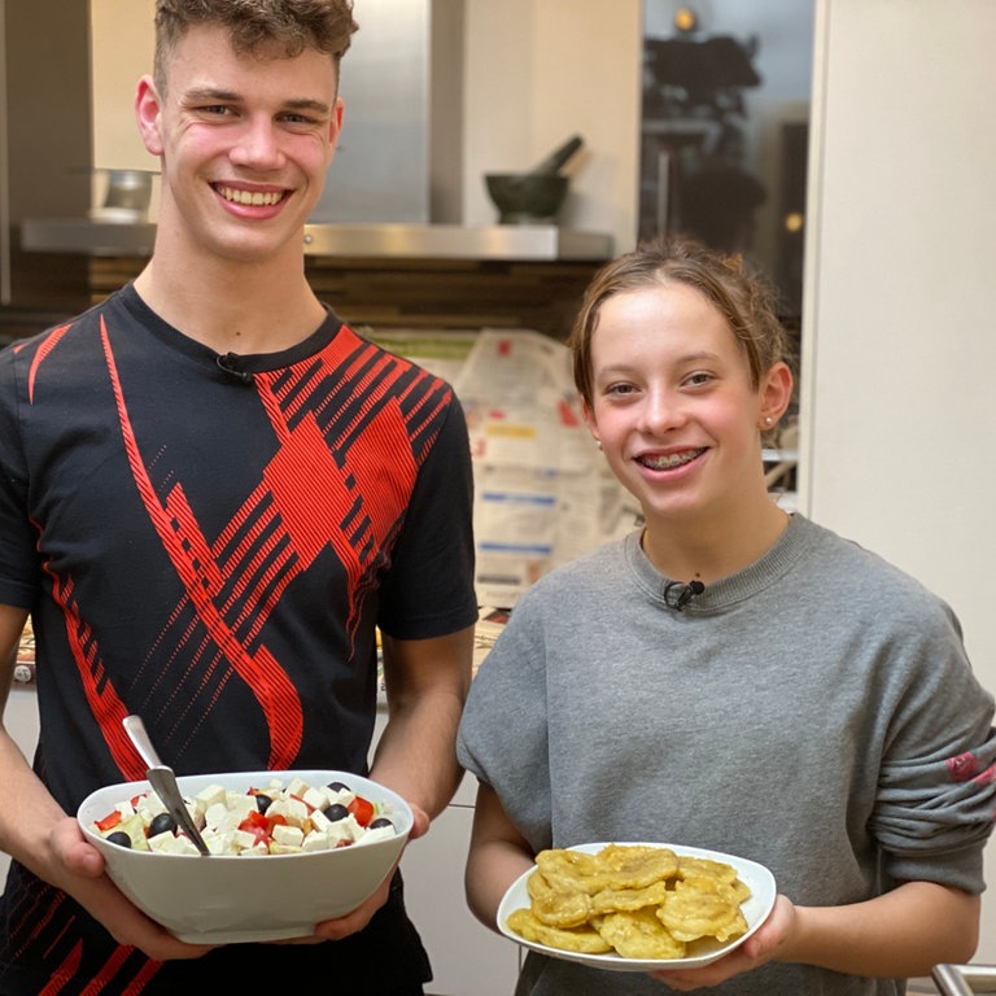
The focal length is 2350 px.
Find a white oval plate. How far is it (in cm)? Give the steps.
Location: (703, 948)
Edge pixels: (501, 930), (773, 901)
Size in pixels = √((773 - 501)² + (930 - 901)²) = 274 px
True size ≈ 22.0 cm
Depth = focal length · true size / size in pixels = 2350 · 22.0 / 274 = 188.7 cm
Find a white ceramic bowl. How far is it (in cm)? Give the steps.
Location: (243, 877)
Edge pixels: (108, 872), (393, 864)
Size in pixels = √((393 - 108)² + (872 - 864)²) = 285 px
True size ≈ 23.3 cm
Depth = focal length · true size / size in pixels = 2350 · 23.3 / 285 = 192.1 cm
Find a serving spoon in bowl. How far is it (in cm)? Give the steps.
Location: (164, 781)
Edge pixels: (127, 716), (205, 855)
Size in pixels = √((205 - 127)² + (855 - 716)²) = 159 px
True size ≈ 13.0 cm
Depth = focal length · true size / size in pixels = 2350 · 13.0 / 159 = 192.1 cm
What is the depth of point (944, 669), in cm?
198.1
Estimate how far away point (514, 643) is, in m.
2.143
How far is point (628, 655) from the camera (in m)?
2.066
